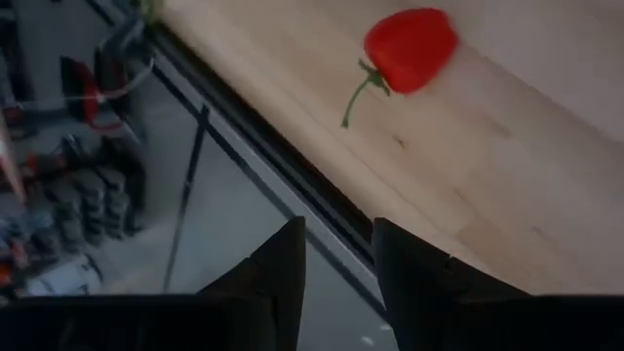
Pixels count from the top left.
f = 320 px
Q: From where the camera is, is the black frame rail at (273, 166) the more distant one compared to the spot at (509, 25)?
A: yes
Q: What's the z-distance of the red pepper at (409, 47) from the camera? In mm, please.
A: 150 mm
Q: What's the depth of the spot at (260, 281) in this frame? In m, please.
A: 0.062 m
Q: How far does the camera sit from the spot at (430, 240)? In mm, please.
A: 208 mm
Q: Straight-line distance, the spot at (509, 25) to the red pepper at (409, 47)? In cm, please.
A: 4.6 cm
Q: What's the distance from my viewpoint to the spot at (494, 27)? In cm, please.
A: 14.7 cm
